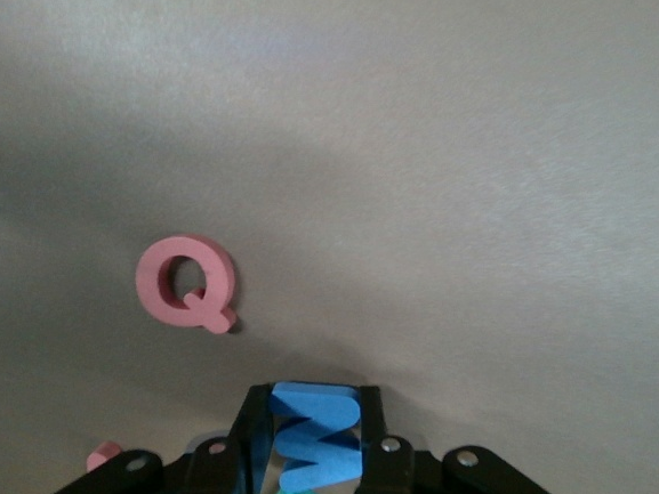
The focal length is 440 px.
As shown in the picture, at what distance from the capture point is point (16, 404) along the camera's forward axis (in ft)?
0.57

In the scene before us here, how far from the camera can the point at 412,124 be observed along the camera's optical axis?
0.490 feet

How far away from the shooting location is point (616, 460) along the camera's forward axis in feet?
0.52

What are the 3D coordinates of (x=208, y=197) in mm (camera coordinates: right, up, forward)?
(-43, 17, 158)

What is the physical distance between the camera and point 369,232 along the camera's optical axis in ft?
0.51

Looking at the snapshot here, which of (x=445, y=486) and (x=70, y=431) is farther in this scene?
(x=70, y=431)

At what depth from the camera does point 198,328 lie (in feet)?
0.54

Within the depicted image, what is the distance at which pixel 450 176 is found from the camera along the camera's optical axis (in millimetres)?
151

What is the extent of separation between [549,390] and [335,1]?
15.6 cm

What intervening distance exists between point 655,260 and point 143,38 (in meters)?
0.19

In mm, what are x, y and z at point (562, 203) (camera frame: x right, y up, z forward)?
(80, 15, 149)

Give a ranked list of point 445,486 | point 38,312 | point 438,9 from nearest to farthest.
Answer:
point 445,486
point 438,9
point 38,312

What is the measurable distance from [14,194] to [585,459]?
23.2 cm

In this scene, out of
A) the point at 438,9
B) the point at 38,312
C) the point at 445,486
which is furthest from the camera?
the point at 38,312

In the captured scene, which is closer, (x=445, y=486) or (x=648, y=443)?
(x=445, y=486)

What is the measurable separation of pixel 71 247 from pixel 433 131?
5.39 inches

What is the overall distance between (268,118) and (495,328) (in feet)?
0.36

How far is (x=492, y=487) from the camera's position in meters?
0.10

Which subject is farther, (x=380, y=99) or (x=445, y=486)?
(x=380, y=99)

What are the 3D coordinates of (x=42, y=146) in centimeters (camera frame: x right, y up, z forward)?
(-10.3, 3.6, 16.0)

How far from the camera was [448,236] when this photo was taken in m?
0.15

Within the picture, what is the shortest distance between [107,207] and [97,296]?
0.03 metres

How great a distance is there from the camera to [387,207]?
0.15 meters
